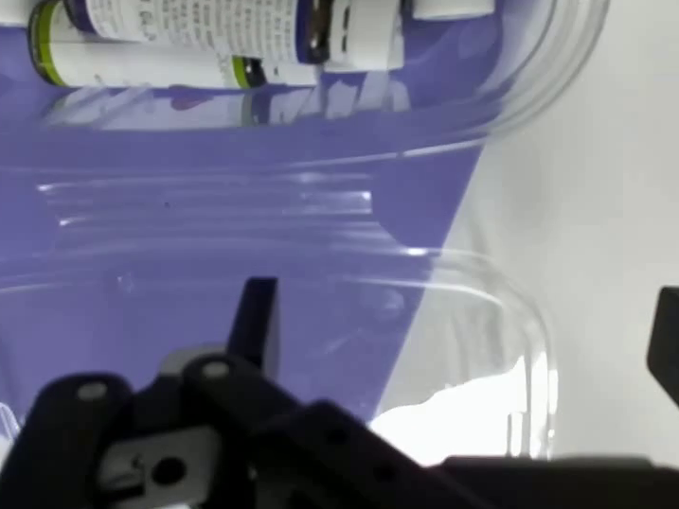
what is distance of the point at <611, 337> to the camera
About 219 mm.
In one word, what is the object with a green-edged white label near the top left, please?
Bottle
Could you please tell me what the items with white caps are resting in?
They are resting in a clear plastic container.
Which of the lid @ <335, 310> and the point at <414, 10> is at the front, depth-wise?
The point at <414, 10>.
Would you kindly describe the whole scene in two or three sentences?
Two clear plastic containers sit on a surface that is partly purple and partly white. The upper one holds a few small labelled bottles, while the lower one looks empty. Black gripper parts are visible along the lower and right edges of the view.
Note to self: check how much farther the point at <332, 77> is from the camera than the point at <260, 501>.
About 107 mm.
